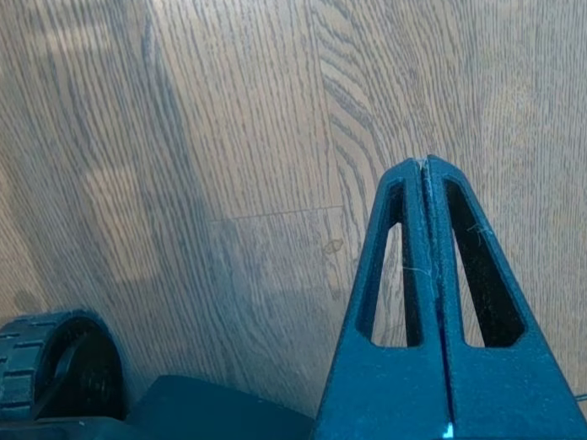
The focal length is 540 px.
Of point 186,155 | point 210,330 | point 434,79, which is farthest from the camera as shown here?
point 210,330

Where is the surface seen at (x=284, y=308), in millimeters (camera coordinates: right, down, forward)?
(-7, 87, 550)

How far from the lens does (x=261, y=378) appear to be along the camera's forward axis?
594mm

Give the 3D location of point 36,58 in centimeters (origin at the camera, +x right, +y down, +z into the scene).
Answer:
(-20.6, -13.2, 47.4)

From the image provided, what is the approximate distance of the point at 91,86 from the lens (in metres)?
0.48

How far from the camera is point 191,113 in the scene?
47.5 cm

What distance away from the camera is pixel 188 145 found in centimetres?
48.9

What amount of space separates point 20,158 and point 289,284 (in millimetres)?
263

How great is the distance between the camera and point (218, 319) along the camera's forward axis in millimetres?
568

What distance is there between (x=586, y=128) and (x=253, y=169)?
288 millimetres

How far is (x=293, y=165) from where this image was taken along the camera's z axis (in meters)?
0.48

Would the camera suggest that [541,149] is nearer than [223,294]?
Yes

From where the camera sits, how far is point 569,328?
0.51 m

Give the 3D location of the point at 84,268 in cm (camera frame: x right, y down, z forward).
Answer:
(-19.8, 4.6, 56.4)

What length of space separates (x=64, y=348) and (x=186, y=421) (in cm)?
12.5

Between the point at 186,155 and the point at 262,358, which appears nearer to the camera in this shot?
the point at 186,155

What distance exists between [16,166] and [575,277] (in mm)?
520

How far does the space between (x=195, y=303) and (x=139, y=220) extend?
0.328ft

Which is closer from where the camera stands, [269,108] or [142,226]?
[269,108]

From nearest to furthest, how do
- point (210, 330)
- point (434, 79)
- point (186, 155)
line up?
point (434, 79)
point (186, 155)
point (210, 330)

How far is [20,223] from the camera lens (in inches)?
21.67

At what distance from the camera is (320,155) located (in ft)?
1.55

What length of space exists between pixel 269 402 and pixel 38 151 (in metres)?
0.32
